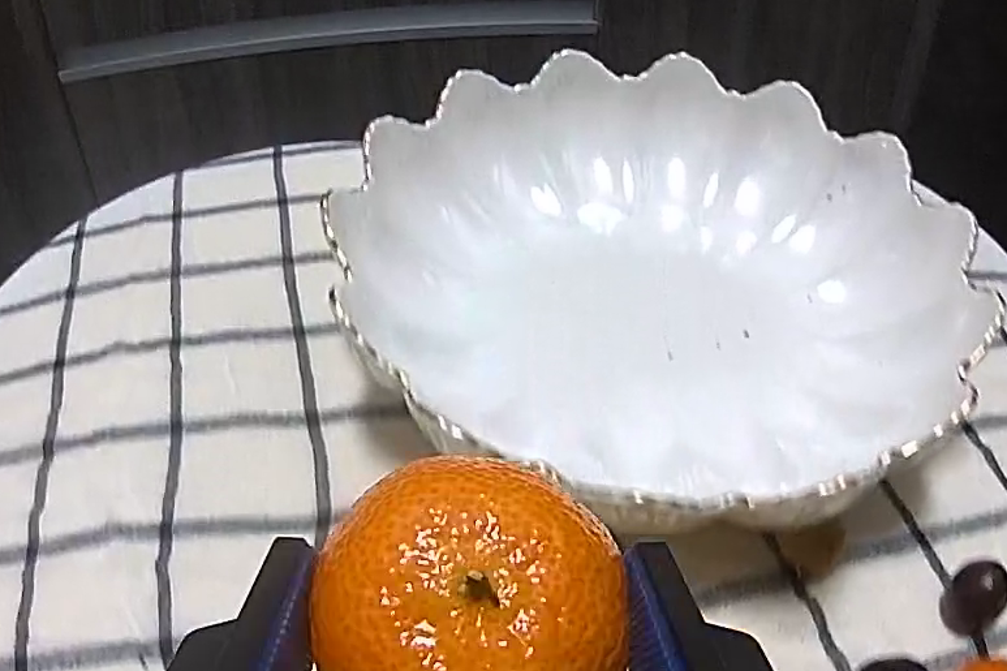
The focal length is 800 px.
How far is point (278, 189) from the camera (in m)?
0.453
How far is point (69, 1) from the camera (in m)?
0.708
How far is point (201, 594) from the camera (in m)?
0.272
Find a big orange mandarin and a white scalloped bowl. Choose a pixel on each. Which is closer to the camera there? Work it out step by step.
Big orange mandarin: at (467, 590), depth ≈ 9.8 cm
White scalloped bowl: at (676, 297), depth ≈ 37.0 cm
Depths: 9.8 < 37.0
Closer: big orange mandarin
